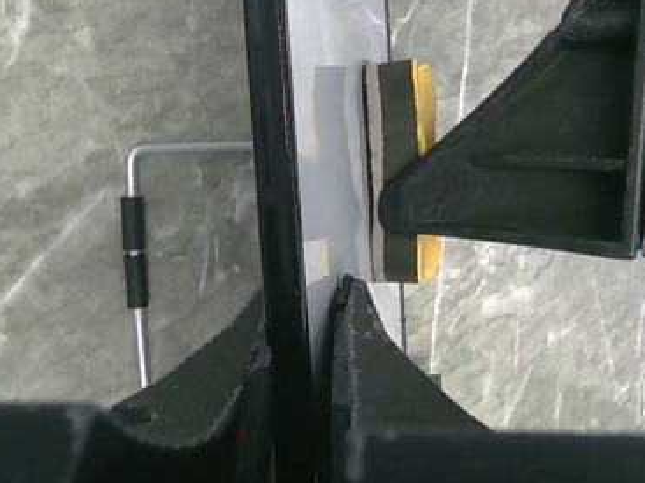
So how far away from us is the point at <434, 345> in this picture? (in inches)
Approx. 17.3 inches.

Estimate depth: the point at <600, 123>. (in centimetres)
Approx. 18.4 centimetres.

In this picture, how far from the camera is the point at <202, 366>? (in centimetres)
Approx. 9.5 centimetres.

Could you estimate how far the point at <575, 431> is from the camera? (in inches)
Approx. 1.3 inches.

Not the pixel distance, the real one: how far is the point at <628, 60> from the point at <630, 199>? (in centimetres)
Approx. 3.8 centimetres.

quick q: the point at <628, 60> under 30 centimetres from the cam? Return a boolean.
True

